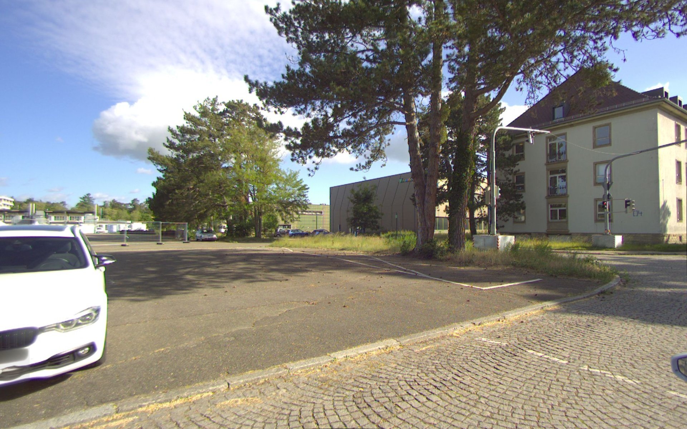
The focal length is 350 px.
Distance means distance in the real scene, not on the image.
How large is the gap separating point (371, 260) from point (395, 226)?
1406 inches

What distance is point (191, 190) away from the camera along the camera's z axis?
154 feet

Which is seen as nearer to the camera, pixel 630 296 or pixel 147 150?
pixel 630 296

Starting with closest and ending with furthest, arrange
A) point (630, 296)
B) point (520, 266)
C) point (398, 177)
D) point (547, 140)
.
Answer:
point (630, 296) → point (520, 266) → point (547, 140) → point (398, 177)

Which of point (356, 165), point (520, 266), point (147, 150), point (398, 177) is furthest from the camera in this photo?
point (398, 177)

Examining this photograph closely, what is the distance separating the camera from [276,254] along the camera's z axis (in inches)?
564

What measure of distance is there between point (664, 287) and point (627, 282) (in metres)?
0.85

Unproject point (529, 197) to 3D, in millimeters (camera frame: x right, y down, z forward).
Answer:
(20696, -2109, 39846)

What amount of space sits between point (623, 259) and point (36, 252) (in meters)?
19.9

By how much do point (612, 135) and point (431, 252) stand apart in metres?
29.9

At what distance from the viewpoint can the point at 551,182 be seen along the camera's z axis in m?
39.8

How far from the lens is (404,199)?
57076 millimetres

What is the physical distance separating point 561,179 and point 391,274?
3935 cm

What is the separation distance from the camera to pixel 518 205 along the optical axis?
120ft

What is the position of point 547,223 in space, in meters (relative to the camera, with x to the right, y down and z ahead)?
(21.82, 0.66, 38.09)

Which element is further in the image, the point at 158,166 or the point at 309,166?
the point at 158,166

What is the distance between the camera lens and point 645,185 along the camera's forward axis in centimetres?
3116

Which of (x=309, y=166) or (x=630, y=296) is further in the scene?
(x=309, y=166)

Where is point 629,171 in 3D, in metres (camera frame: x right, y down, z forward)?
(25.84, -3.96, 32.14)

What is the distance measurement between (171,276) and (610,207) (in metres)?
38.3

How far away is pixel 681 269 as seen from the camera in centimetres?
1216

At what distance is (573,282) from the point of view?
8.87 m

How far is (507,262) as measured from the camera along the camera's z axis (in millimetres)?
12088
